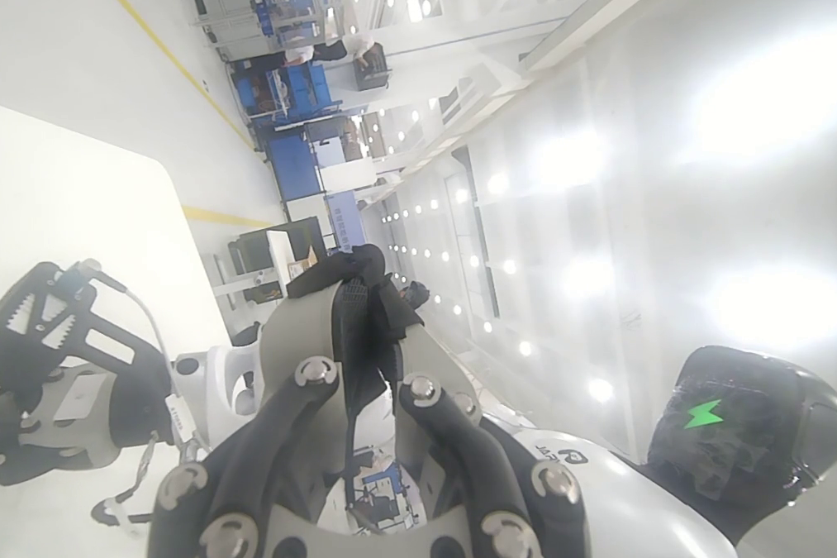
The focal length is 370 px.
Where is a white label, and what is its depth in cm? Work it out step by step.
Position in the image: (183, 422)
Edge pixels: (173, 394), (190, 439)
Size in pixels = sqrt((190 - 173)^2 + (439 - 394)^2) = 48 px
True size: about 3.4 cm
Distance = focal length * true size / size in pixels = 370 * 3.4 / 48 = 26.2 cm
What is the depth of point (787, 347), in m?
2.903
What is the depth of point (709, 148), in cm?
310.7
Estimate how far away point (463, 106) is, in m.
5.520
